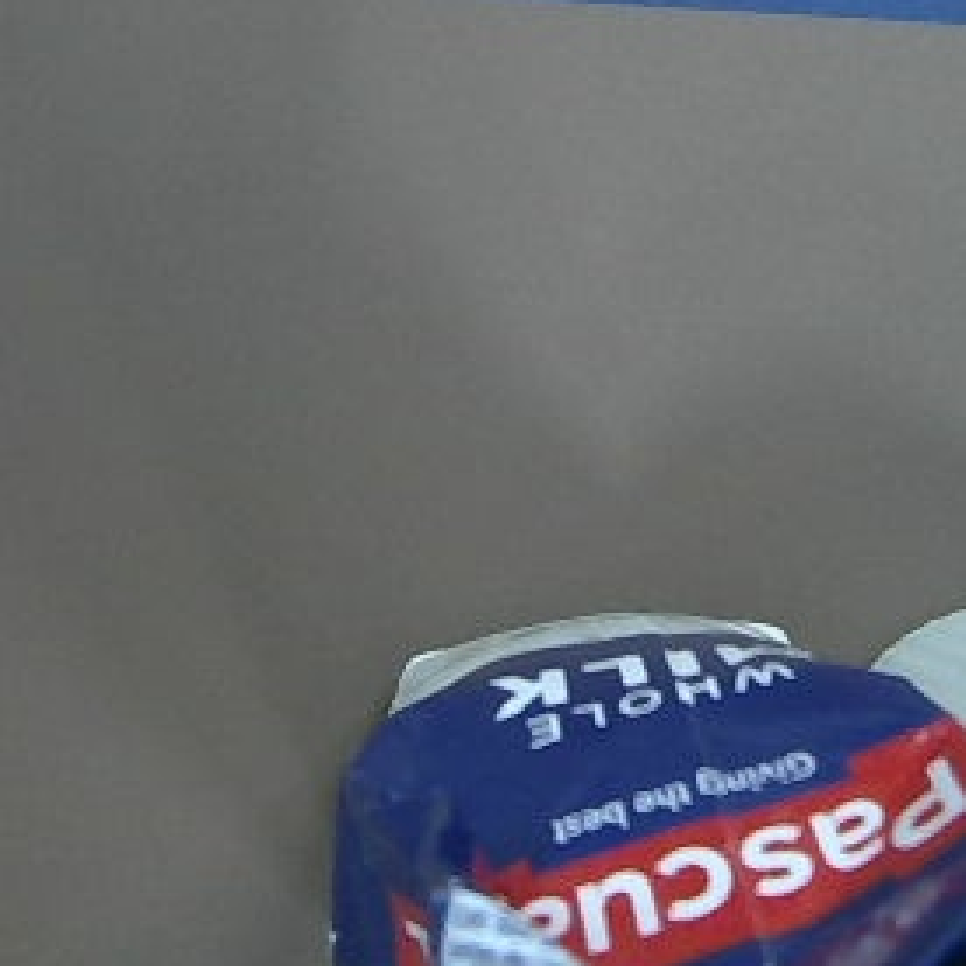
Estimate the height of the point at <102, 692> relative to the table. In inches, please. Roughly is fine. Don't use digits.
Zero inches.

